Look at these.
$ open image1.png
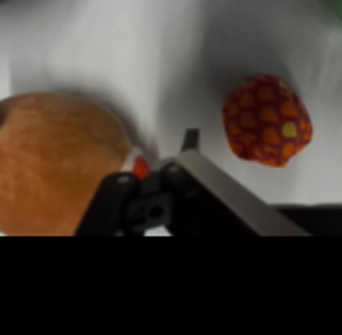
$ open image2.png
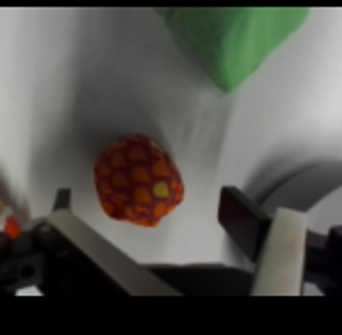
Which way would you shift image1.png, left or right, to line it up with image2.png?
left
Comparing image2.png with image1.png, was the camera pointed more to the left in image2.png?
no
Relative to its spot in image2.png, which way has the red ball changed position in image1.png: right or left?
right
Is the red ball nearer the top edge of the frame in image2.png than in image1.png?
no
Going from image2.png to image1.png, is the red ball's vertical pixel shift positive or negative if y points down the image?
negative
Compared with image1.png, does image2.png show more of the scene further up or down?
up
